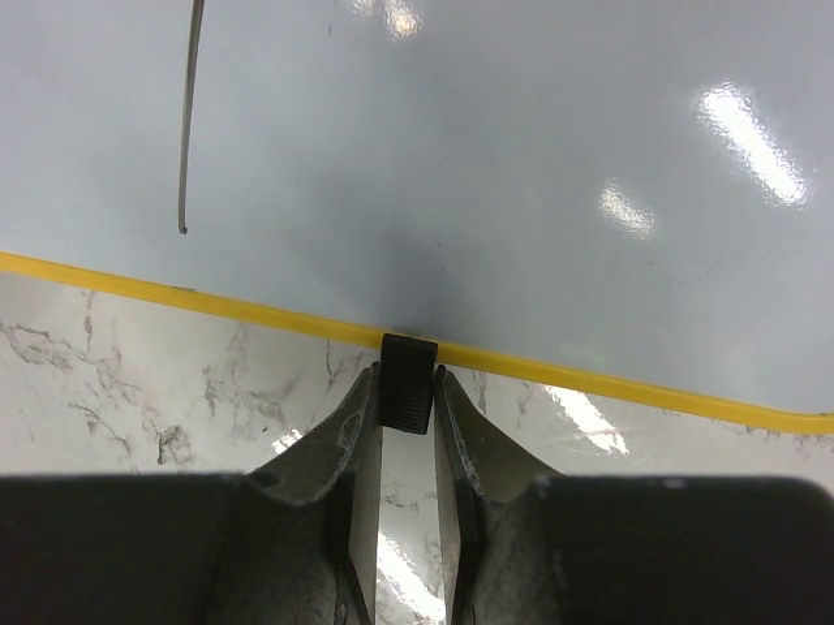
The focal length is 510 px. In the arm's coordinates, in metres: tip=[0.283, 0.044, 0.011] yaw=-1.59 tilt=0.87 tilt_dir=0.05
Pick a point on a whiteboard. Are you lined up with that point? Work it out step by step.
Whiteboard: pixel (587, 185)
Spot straight below the gripper: (408, 384)
Offset right in the picture: about 0.052 m
Offset up in the picture: about 0.058 m
Picture right, in the arm's axes = (cos(yaw), sin(yaw)) = (cos(-1.59), sin(-1.59)) = (-0.019, -1.000)
Picture up, in the arm's axes = (-sin(yaw), cos(yaw)) = (1.000, -0.019)
Move = offset right * picture right + offset up * picture up = 0.052 * (-0.019, -1.000) + 0.058 * (1.000, -0.019) = (0.057, -0.053) m
New position = tip + move = (0.283, 0.044) + (0.057, -0.053) = (0.340, -0.009) m
Length of the move = sqrt(0.057^2 + (-0.053)^2) = 0.078 m
Lined up (within 0.02 m)? 0.078 >= 0.02, so no
